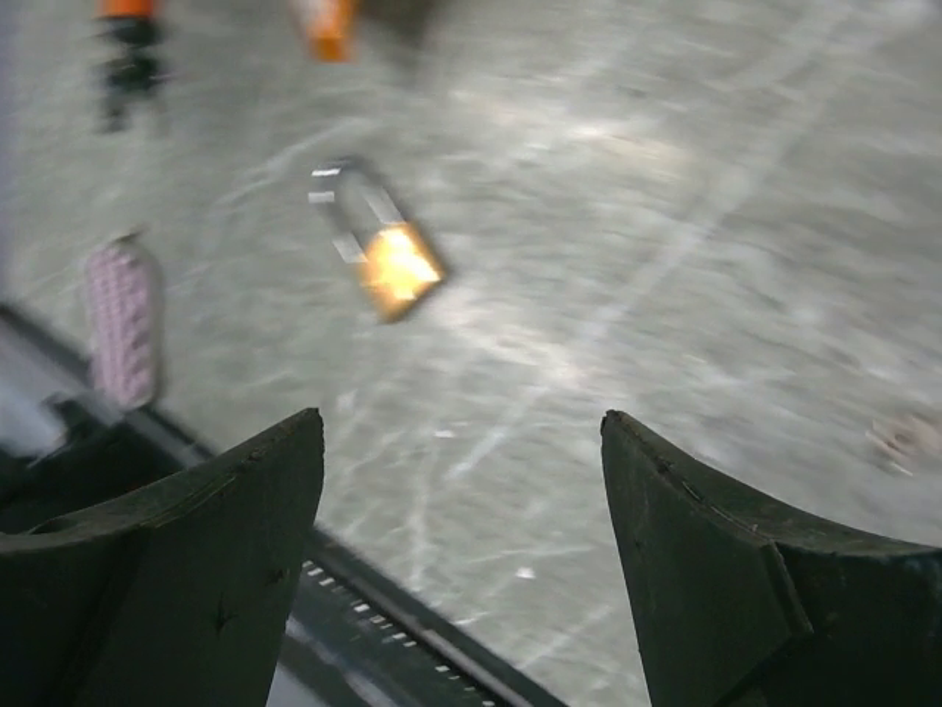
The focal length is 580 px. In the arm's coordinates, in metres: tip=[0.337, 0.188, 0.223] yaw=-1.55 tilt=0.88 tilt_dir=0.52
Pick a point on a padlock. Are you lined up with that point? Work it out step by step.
Padlock: at (401, 268)
Where the gripper would land if lowered vertically: (656, 343)
Gap right in the image ≈ -0.158 m
Gap up in the image ≈ 0.041 m
Image right, in the arm's axes = (cos(yaw), sin(yaw)) = (cos(-1.55), sin(-1.55)) = (0.021, -1.000)
Image up, in the arm's axes = (-sin(yaw), cos(yaw)) = (1.000, 0.021)
Move = gap right × image right + gap up × image up = -0.158 × (0.021, -1.000) + 0.041 × (1.000, 0.021) = (0.038, 0.159) m
New position = tip + move = (0.337, 0.188) + (0.038, 0.159) = (0.375, 0.347) m
Distance to move = √(0.038² + 0.159²) = 0.163 m
Lined up (within 0.02 m)? 0.163 ≥ 0.02, so no
